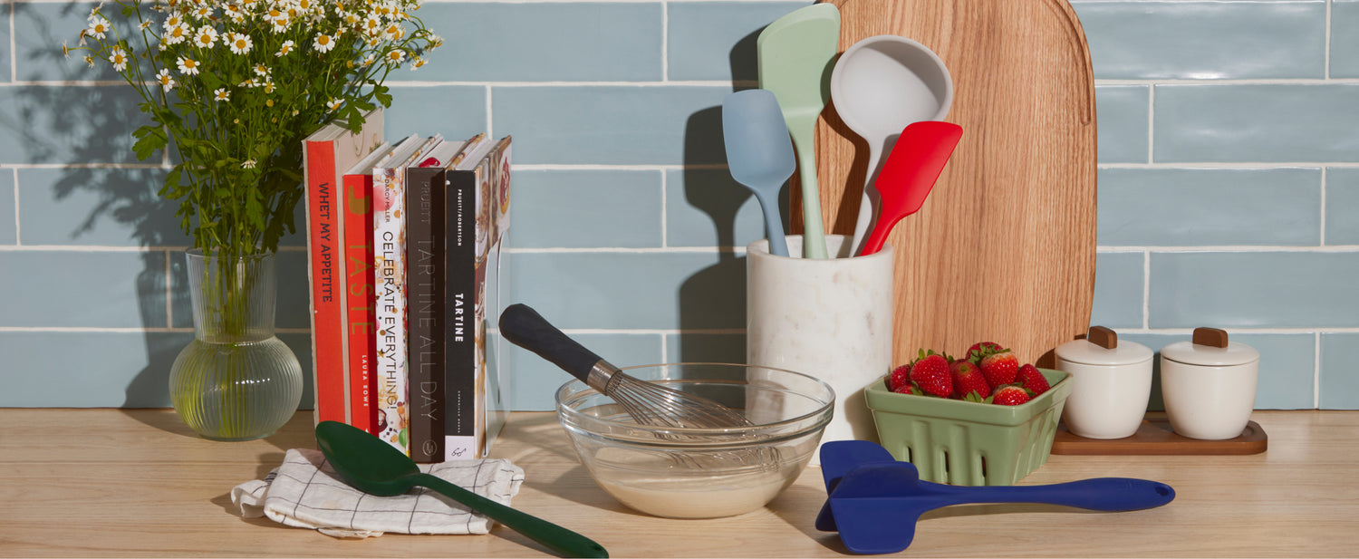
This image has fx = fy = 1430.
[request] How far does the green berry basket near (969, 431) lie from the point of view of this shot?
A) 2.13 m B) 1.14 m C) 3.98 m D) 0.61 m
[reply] B) 1.14 m
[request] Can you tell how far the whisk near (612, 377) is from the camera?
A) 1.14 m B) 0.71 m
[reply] A) 1.14 m
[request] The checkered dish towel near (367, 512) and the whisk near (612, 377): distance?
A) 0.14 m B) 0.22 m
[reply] B) 0.22 m
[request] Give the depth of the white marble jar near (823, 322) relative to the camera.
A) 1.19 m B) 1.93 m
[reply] A) 1.19 m
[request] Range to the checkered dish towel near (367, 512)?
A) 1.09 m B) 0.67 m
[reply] A) 1.09 m
